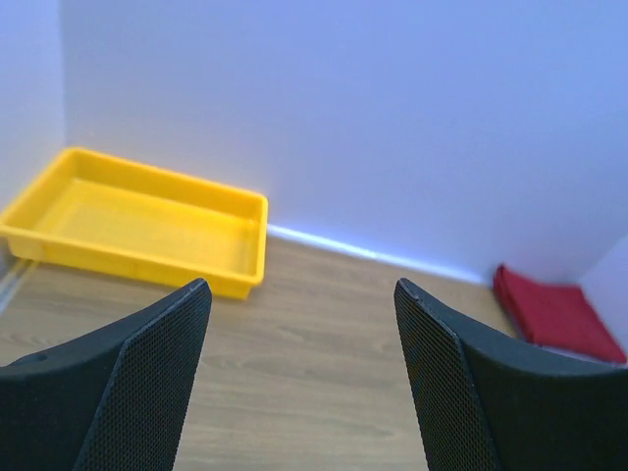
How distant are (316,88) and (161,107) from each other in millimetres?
271

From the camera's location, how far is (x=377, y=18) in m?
0.59

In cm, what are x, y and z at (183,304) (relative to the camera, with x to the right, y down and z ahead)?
(-4.2, 2.0, 11.9)

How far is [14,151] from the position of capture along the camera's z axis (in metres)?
0.54

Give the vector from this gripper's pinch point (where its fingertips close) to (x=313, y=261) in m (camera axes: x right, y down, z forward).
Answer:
(0.000, 0.024, 0.626)

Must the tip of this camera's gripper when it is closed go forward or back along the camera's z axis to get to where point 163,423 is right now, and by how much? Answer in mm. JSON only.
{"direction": "back", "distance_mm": 45}

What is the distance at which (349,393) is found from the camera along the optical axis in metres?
0.57

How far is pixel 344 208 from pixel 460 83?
31.7 cm

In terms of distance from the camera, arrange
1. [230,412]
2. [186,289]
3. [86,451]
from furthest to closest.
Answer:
1. [230,412]
2. [186,289]
3. [86,451]

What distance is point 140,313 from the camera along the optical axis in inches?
4.24

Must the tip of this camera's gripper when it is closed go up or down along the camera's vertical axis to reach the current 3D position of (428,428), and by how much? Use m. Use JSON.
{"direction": "down", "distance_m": 0.034}

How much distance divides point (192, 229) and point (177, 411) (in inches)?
25.17

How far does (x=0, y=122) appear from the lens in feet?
1.61

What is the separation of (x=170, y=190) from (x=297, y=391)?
0.45m

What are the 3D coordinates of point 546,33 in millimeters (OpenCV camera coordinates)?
(373, -336, 617)

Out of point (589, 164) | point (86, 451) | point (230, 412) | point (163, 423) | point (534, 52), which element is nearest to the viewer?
point (86, 451)

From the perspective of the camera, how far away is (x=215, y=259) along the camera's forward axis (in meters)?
0.68

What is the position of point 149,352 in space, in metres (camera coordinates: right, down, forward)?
(-0.042, 0.028, 0.096)

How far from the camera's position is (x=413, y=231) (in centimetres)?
85.6

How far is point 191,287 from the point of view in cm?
13.3

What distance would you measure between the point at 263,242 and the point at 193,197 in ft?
0.66

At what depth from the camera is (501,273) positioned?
915 mm

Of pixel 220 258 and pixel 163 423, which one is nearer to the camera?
pixel 163 423

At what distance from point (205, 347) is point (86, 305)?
174 millimetres

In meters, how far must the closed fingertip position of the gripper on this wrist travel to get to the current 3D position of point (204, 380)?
0.42

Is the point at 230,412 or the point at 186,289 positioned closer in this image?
the point at 186,289

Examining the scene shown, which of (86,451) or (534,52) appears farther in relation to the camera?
(534,52)
